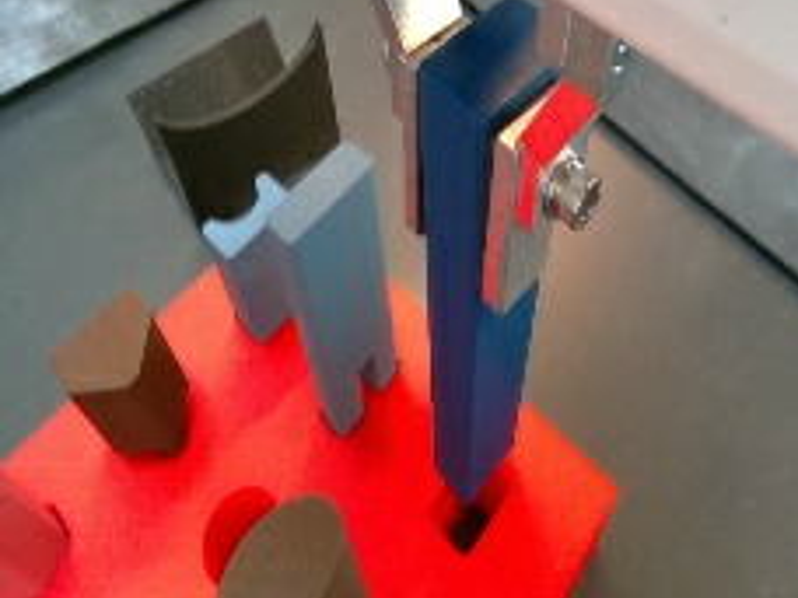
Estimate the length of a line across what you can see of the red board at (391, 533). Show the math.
Actual size ≈ 23.5 cm
Opposite edges: (71, 533), (600, 533)
Size in pixels = 600 - 71 = 529 px
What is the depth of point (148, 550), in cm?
24.0
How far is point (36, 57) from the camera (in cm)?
47.2
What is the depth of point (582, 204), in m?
0.11
